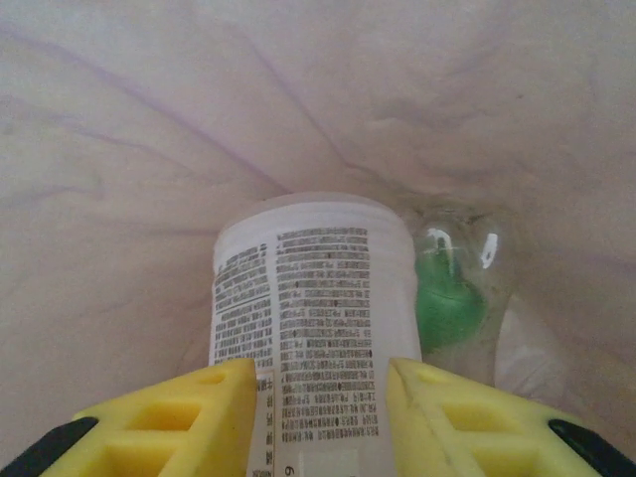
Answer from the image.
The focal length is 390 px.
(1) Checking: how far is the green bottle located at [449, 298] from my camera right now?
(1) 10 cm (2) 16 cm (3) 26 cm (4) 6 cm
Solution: 2
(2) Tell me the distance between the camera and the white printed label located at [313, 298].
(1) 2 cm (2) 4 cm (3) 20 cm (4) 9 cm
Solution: 4
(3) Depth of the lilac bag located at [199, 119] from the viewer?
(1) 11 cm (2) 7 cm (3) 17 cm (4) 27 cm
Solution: 1
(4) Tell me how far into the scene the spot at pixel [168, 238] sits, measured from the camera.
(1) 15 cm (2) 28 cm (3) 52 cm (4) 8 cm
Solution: 1
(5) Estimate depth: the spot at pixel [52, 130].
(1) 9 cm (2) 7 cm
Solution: 1
